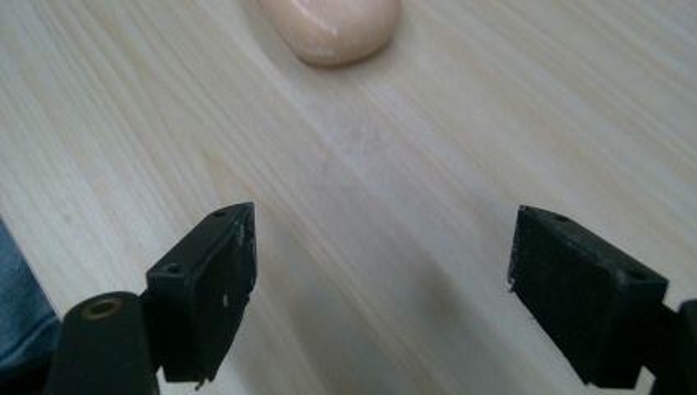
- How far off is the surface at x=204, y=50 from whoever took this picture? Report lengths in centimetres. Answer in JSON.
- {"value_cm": 15}
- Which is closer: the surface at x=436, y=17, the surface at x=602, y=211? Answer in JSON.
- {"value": "surface at x=602, y=211"}
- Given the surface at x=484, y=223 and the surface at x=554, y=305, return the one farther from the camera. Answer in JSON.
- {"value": "surface at x=484, y=223"}
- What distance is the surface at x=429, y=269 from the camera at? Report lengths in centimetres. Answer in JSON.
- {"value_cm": 13}
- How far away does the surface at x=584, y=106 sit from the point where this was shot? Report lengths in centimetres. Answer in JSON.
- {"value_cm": 15}
